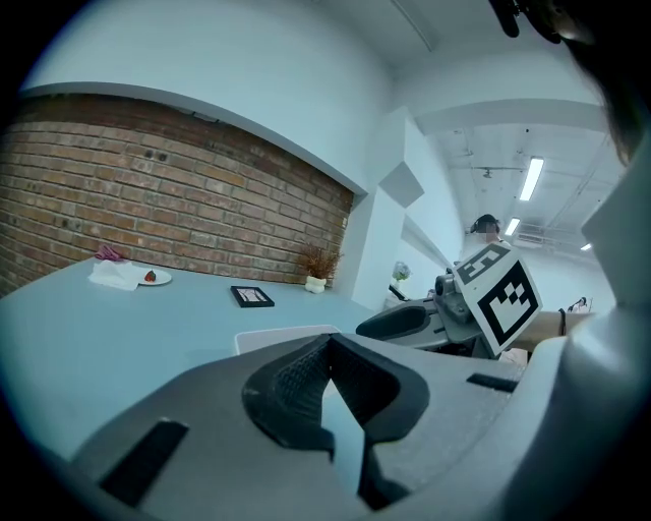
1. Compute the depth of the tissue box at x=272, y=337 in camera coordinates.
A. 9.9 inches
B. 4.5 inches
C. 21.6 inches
A
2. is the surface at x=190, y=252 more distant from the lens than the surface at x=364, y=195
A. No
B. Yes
A
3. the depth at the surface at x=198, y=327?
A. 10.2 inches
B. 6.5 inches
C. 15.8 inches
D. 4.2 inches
A
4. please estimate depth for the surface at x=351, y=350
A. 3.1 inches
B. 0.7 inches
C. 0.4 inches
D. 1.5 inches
A
